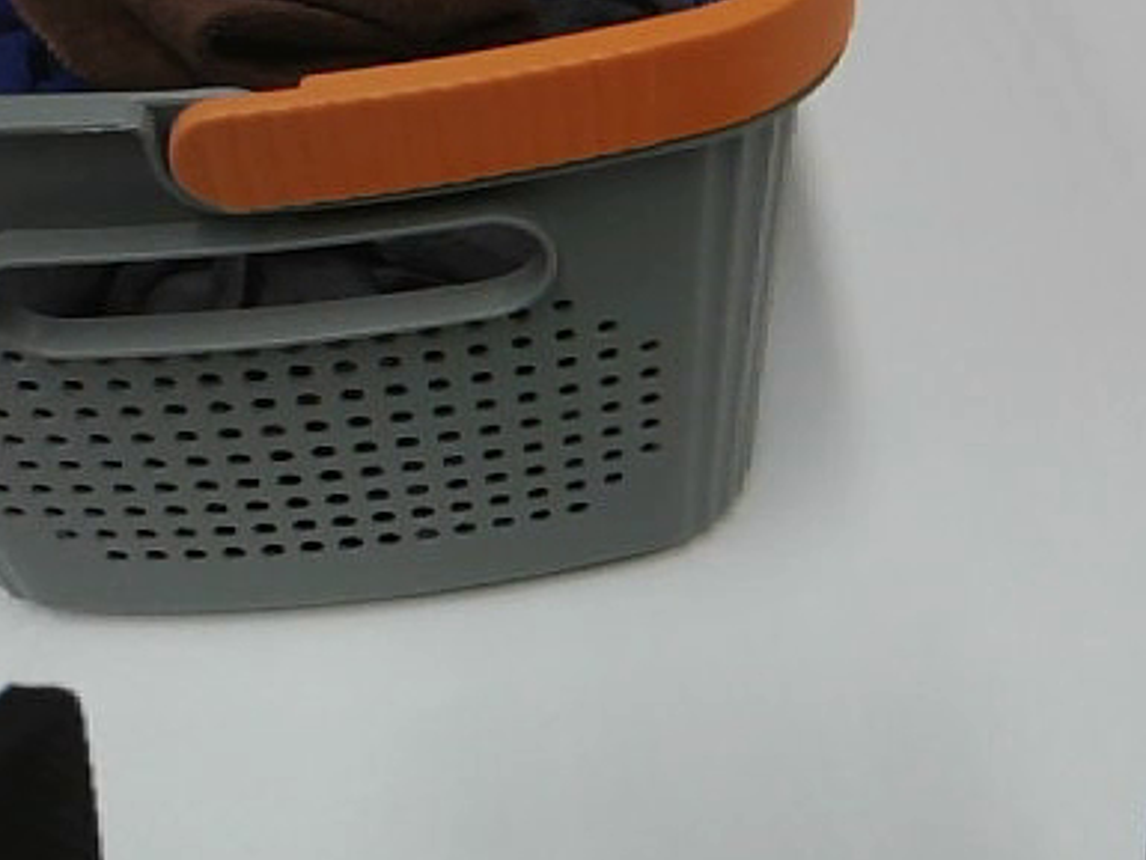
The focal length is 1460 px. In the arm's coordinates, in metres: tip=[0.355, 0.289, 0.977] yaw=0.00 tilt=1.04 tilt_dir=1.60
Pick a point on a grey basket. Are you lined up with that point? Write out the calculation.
Grey basket: at (334, 438)
Where the gripper would land if lowered vertically: below the picture
Gap right in the picture ≈ -0.075 m
Gap up in the picture ≈ 0.167 m
Picture right, in the arm's axes = (cos(yaw), sin(yaw)) = (cos(0.00), sin(0.00)) = (1.000, 0.000)
Picture up, in the arm's axes = (-sin(yaw), cos(yaw)) = (0.000, 1.000)
Move = gap right × picture right + gap up × picture up = -0.075 × (1.000, 0.000) + 0.167 × (0.000, 1.000) = (-0.075, 0.167) m
Target = tip + move = (0.355, 0.289) + (-0.075, 0.167) = (0.280, 0.456) m
Distance to move = √((-0.075)² + 0.167²) = 0.183 m
Lined up (within 0.02 m)? 0.183 ≥ 0.02, so no
